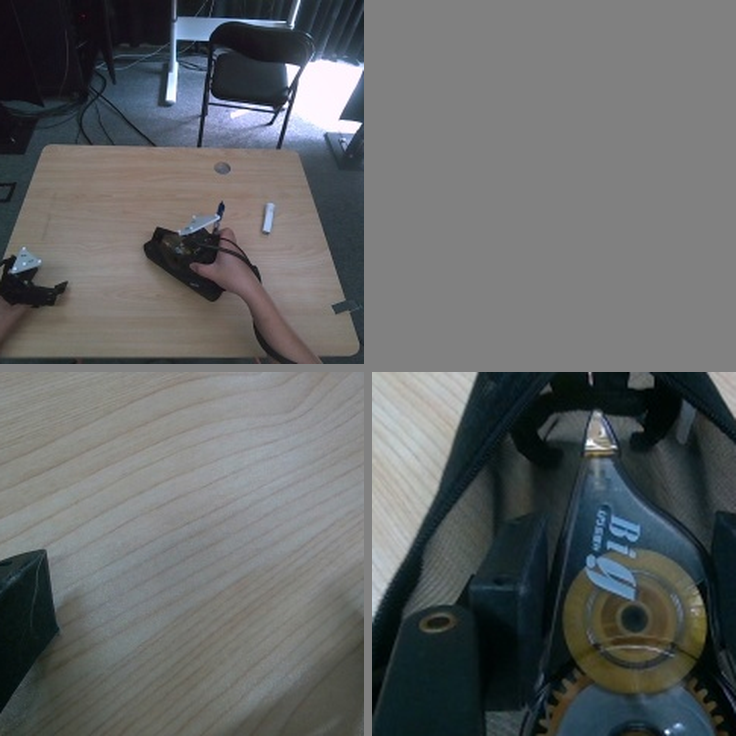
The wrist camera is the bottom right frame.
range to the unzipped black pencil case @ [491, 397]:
12.4 centimeters.
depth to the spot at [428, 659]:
6.3 centimeters.
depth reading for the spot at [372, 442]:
20.0 centimeters.
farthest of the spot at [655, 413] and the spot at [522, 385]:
The spot at [655, 413].
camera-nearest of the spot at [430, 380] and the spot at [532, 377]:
The spot at [532, 377].
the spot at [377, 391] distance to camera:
21.0 centimeters.
